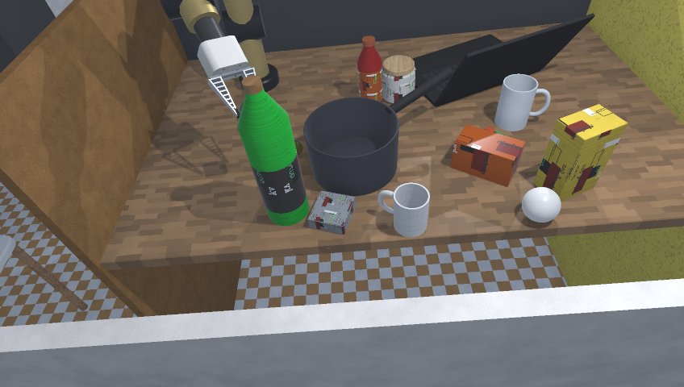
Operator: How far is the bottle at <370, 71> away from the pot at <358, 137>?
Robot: roughly 16.2 centimeters
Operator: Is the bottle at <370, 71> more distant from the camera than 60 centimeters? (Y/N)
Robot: Y
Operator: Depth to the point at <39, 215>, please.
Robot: roughly 68.6 centimeters
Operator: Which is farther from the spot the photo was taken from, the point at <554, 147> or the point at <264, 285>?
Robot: the point at <264, 285>
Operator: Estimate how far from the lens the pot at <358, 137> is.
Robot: roughly 99.2 centimeters
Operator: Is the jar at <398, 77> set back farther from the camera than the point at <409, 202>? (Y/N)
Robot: Y
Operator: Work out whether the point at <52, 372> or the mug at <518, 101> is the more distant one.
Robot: the mug at <518, 101>
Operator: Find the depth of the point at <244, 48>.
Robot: roughly 108.9 centimeters
